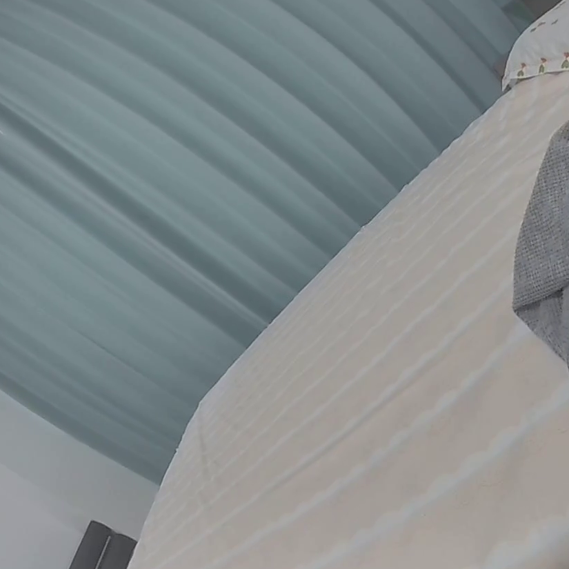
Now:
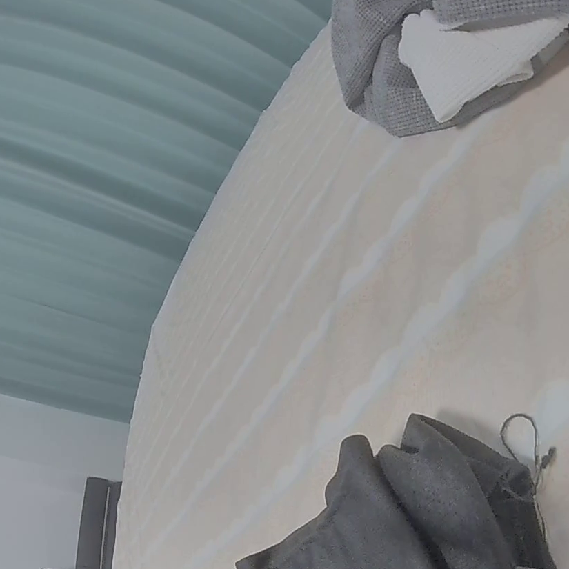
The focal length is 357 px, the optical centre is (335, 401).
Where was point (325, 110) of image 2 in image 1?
[457, 273]
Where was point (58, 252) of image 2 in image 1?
[128, 301]
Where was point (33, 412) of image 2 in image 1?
[58, 440]
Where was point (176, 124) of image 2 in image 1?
[272, 214]
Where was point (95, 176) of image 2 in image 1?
[182, 241]
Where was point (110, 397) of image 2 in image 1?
[137, 450]
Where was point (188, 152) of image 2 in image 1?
[277, 243]
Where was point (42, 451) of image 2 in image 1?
[55, 481]
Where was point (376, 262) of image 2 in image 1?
[545, 550]
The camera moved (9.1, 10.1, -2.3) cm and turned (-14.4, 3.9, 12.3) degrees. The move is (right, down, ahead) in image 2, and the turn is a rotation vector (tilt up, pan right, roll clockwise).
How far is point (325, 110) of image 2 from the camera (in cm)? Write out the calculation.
Same point in image 1: (457, 273)
Lens distortion: too large to triangulate
Estimated depth ≈ 39.2 cm
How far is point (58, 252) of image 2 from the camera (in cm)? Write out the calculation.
Same point in image 1: (128, 301)
Lens distortion: too large to triangulate
Estimated depth ≈ 130.1 cm
